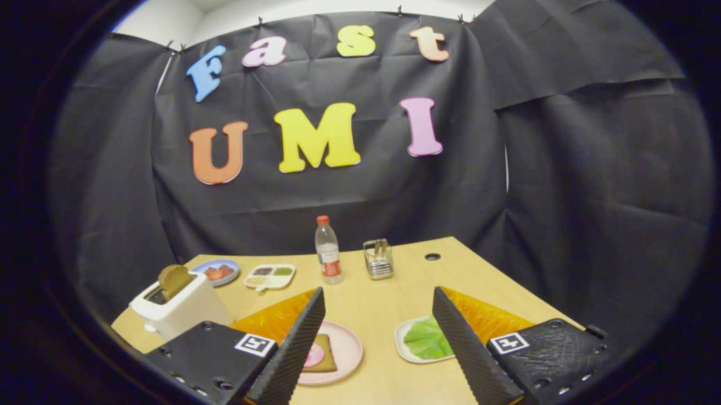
[request] Which one is deeper in the image, the point at (487, 254) or the leafy greens seen at (427, 339)?
[reply] the point at (487, 254)
[request] Please verify whether the lens is less than 60 centimetres from the point at (337, 58).
[reply] no
[request] In the actual world, the leafy greens seen at (427, 339) is how far from the point at (337, 58)?
[reply] ~125.5 centimetres
[request] What depth would a depth sensor at the camera report for the point at (547, 275)?
[reply] ~66.0 centimetres
[request] Next, the distance between the point at (293, 305) and the point at (420, 331).
[reply] ~36.1 centimetres
[request] Check which of the point at (344, 106) and the point at (420, 331) is farther from the camera.
[reply] the point at (344, 106)
